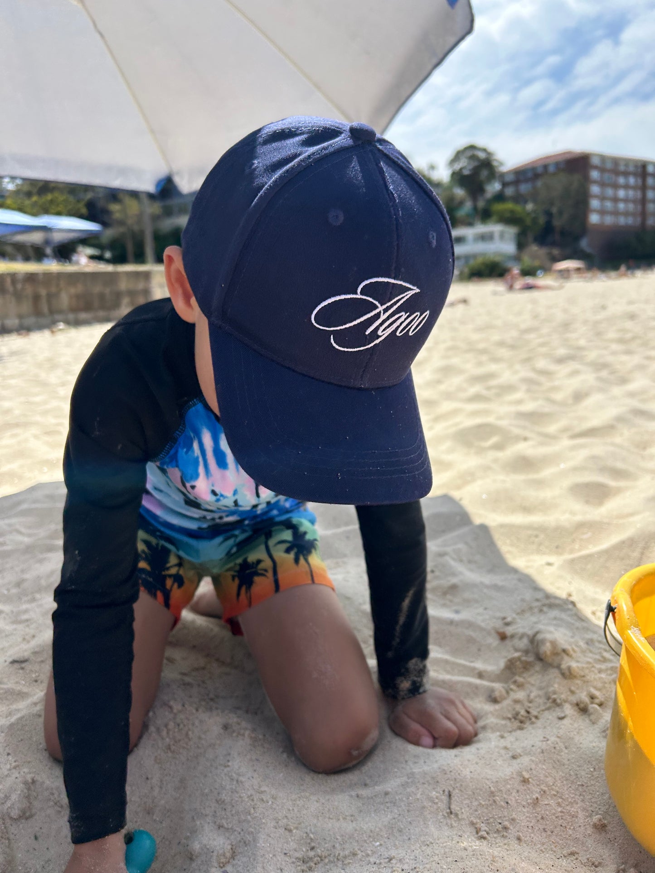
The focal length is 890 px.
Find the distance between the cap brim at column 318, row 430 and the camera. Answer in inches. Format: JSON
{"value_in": 20.6}
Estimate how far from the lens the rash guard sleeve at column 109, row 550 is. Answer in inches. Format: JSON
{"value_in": 21.9}
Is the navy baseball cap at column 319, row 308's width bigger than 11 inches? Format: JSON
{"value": false}
